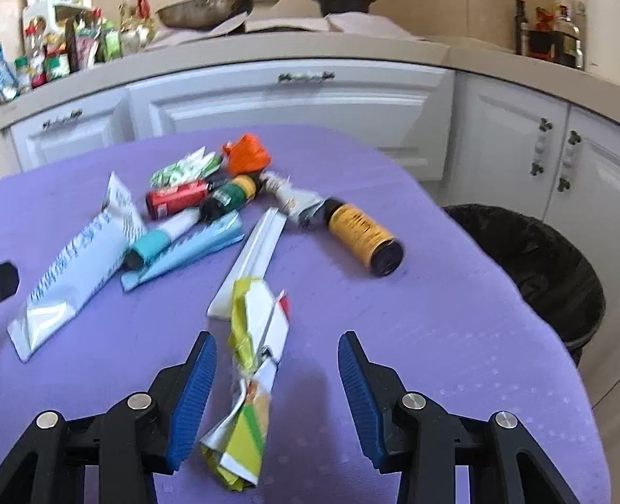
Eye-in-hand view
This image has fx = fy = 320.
Ranking the crumpled yellow-green wrapper at (252, 396) and the black-lined bin at (538, 257) by depth, the farther comes out as the black-lined bin.
Of the surface at (381, 126) and the big white tube at (78, 268), the one sitting further away is the surface at (381, 126).
Measured in 3D, the distance from the purple tablecloth at (460, 341) to the yellow-label bottle at (362, 233) is 8.3 cm.
Measured from the camera, the surface at (65, 286) is 14.6 cm away.
A string stretched from the surface at (347, 30) to the surface at (144, 349) would measure 76.9 cm.
The actual distance between the black-lined bin at (538, 257) and the big white tube at (78, 268) is close to 53.3 cm.
The additional distance from the camera to the white stick sachet at (249, 262), beyond the surface at (254, 478), is 9.6 cm.
